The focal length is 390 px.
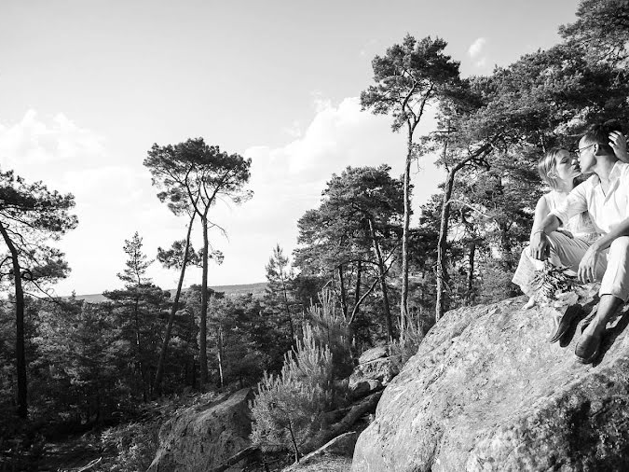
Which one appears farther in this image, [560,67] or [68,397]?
[68,397]

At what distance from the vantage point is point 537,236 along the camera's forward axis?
92.4 inches

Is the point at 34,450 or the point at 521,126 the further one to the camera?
the point at 34,450

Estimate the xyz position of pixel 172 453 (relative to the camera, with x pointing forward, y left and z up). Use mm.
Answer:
(10851, 3723, -5810)

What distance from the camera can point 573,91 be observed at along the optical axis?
30.4 ft

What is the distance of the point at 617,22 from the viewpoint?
33.5 feet

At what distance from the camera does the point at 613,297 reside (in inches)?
73.4

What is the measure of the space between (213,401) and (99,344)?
544 inches

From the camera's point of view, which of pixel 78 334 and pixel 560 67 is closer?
pixel 560 67

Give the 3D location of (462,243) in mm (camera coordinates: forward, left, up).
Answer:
(17525, -6919, -371)

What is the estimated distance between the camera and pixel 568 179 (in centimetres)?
257

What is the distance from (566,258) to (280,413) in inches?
275

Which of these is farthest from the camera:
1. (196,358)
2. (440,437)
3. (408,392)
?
(196,358)

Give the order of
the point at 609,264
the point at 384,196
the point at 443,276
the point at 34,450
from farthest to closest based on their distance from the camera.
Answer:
the point at 384,196 → the point at 34,450 → the point at 443,276 → the point at 609,264

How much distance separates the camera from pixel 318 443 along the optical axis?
8.14m

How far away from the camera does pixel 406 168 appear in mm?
14895

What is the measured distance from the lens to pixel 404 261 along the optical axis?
590 inches

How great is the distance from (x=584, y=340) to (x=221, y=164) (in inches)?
760

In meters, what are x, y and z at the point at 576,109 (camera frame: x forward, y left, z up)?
(10.10, -7.24, 3.49)

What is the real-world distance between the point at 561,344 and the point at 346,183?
60.5ft

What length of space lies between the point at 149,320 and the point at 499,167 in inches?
987

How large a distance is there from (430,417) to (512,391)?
561 millimetres

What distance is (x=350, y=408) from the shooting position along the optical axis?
375 inches
